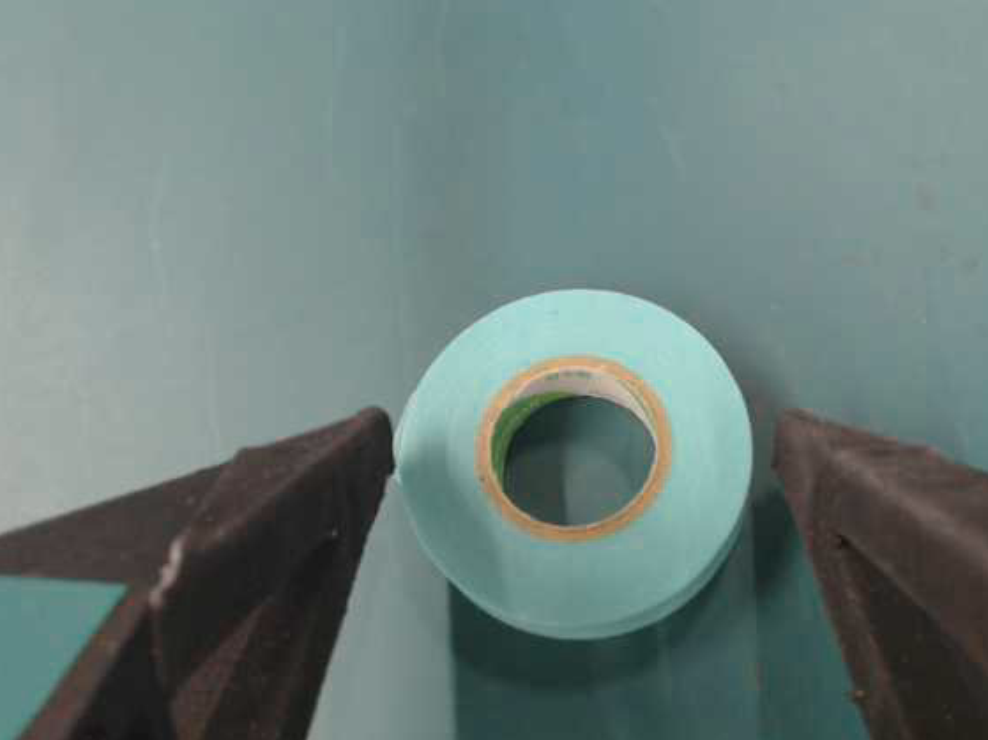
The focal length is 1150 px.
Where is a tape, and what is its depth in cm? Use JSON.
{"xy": [603, 578], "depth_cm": 16.6}
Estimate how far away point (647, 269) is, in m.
0.19
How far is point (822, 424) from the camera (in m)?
0.14
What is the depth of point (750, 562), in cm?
17.2
